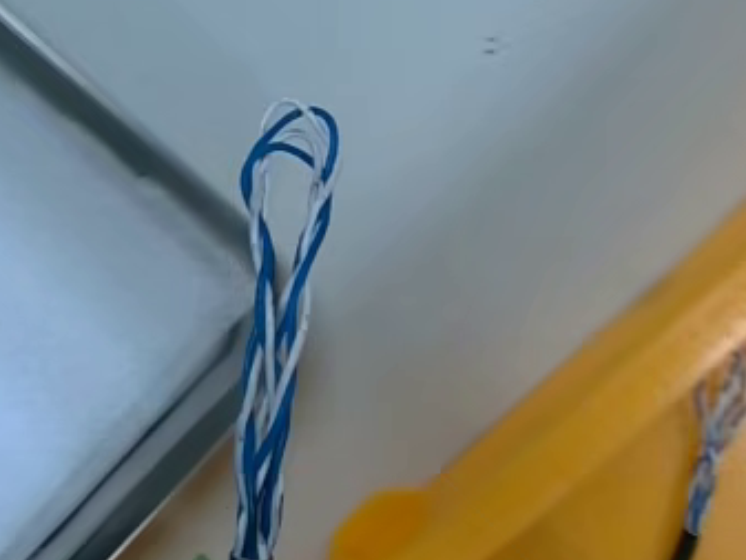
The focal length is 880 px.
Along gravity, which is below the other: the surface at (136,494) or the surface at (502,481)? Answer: Of the surface at (136,494) and the surface at (502,481), the surface at (136,494) is lower.
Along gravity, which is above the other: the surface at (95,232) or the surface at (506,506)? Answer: Of the surface at (95,232) and the surface at (506,506), the surface at (506,506) is higher.
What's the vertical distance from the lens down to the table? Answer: The camera is 0.269 m above the table.
